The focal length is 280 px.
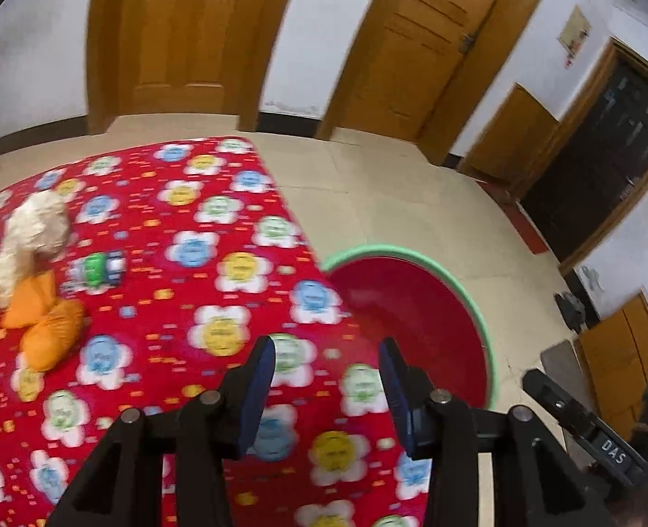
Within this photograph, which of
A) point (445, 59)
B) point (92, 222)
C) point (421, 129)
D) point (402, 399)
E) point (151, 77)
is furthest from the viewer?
point (421, 129)

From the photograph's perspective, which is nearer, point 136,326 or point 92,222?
point 136,326

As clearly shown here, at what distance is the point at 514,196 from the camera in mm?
2065

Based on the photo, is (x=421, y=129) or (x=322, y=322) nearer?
(x=322, y=322)

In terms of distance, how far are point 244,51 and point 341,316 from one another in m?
1.54

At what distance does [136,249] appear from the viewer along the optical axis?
18.9 centimetres

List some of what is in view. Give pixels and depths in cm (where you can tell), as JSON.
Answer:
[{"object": "table", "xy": [223, 289], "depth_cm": 19.3}, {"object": "crumpled whitish wad", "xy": [35, 234]}]

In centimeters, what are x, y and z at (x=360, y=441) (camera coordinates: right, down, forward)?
(2.3, 11.3, 15.4)

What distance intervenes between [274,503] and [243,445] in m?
0.10

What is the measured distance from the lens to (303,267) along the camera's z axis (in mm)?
226

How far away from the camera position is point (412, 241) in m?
1.22

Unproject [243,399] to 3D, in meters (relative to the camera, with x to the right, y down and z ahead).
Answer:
(-0.024, 0.040, 0.075)

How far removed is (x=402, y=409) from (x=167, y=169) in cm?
29.7

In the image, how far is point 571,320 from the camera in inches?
50.12

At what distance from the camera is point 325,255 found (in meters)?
1.01

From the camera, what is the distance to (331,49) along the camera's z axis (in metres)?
1.09

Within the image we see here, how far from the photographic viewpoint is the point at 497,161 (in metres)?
1.90

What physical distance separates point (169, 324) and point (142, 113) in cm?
171.0
